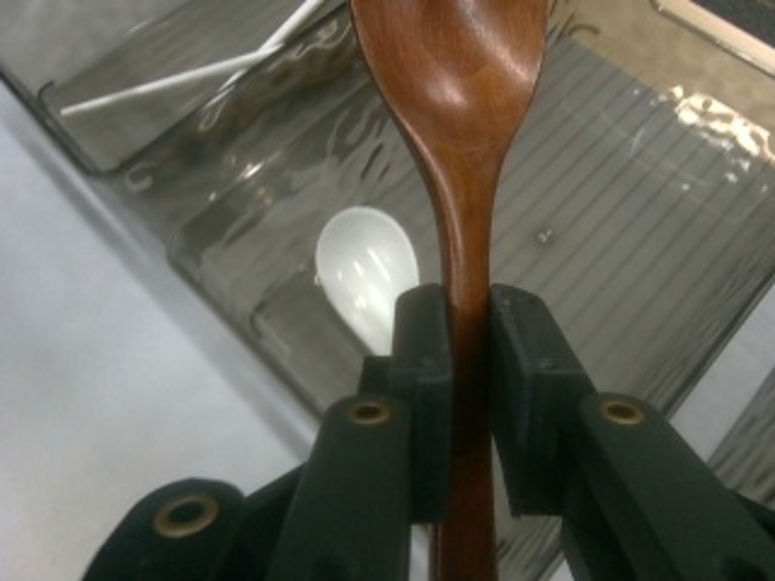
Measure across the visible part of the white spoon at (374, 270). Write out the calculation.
Physical size ~ 4.4 cm
Edge pixels: (337, 308), (407, 238)
Apparent size = sqrt((407 - 337)**2 + (308 - 238)**2) = 99 px
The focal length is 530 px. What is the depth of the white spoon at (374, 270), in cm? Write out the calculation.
Distance = focal length * physical size / apparent size = 530 * 4.4 / 99 = 23.6 cm
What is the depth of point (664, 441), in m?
0.061
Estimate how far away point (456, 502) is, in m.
0.088
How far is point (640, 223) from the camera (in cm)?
25.6
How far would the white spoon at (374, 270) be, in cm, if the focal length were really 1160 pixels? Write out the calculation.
Distance = focal length * physical size / apparent size = 1160 * 4.4 / 99 = 51.6 cm
